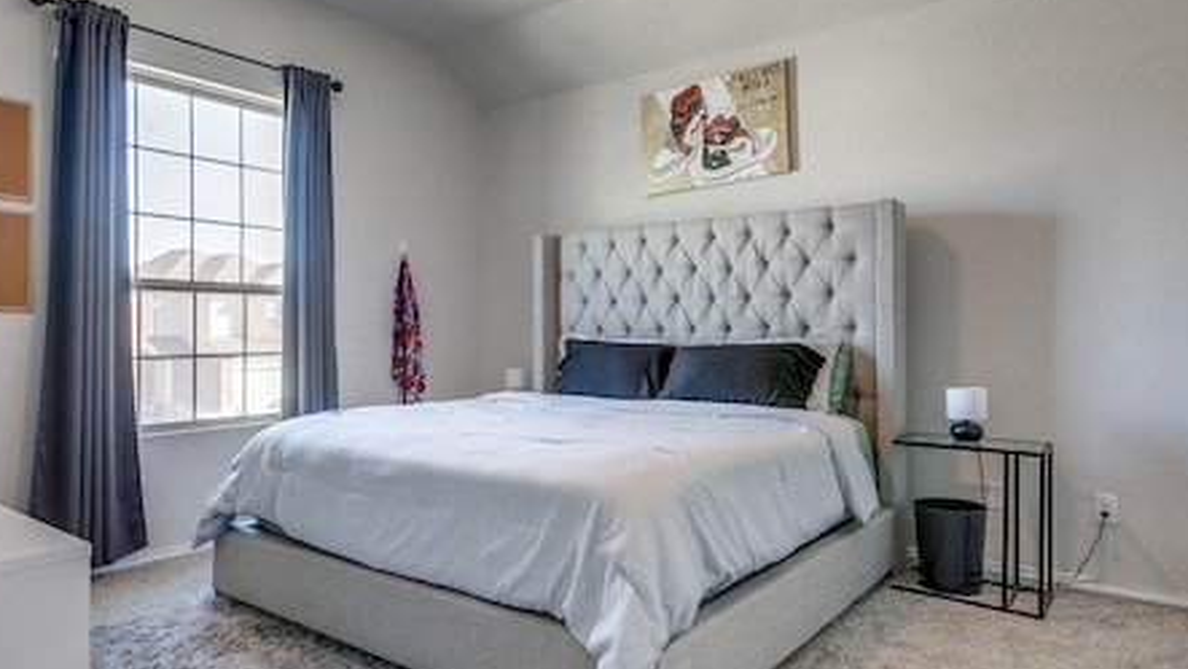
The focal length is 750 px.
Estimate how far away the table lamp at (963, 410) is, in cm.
306.4
